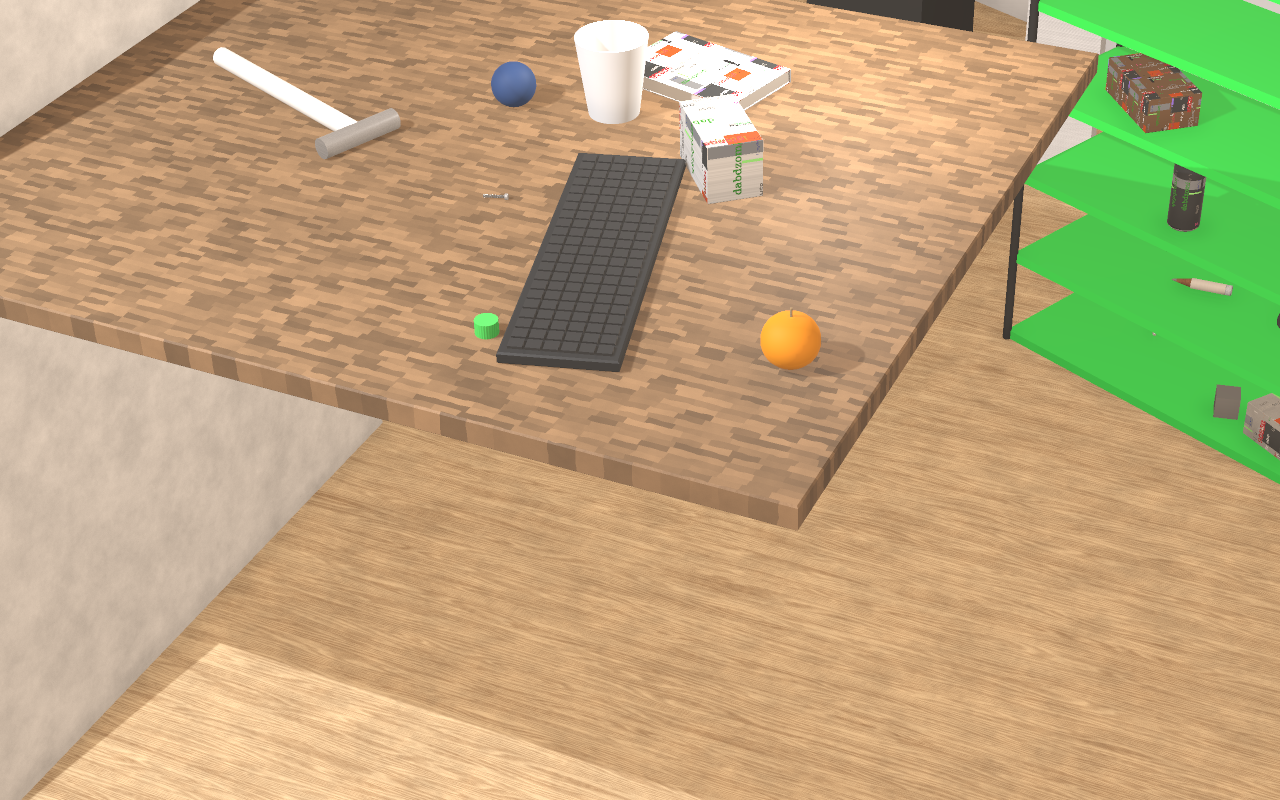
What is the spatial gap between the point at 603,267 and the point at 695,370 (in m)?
0.204

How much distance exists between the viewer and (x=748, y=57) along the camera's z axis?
2770mm

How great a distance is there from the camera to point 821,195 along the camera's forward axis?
2.515 meters

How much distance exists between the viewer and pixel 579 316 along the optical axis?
228.6cm

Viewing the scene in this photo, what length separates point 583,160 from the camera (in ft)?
8.411

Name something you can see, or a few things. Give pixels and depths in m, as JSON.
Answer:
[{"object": "cap", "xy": [486, 326], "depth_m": 2.276}, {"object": "ball", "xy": [513, 84], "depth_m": 2.677}]

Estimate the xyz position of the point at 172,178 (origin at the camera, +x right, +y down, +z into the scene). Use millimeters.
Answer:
(-560, -265, 2590)

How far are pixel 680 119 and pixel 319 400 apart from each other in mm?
599

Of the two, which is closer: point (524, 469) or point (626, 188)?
point (626, 188)

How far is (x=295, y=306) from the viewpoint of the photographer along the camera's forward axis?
2349 mm

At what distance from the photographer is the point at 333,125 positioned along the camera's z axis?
2.655m

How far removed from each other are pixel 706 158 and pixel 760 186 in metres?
0.079

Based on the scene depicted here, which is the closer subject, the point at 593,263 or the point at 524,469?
the point at 593,263

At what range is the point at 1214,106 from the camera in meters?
3.580

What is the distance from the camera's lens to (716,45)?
2.801 m

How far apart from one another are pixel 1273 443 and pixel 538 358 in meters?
1.784

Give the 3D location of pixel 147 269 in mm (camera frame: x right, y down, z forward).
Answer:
(-551, -146, 2420)

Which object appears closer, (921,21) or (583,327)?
(583,327)
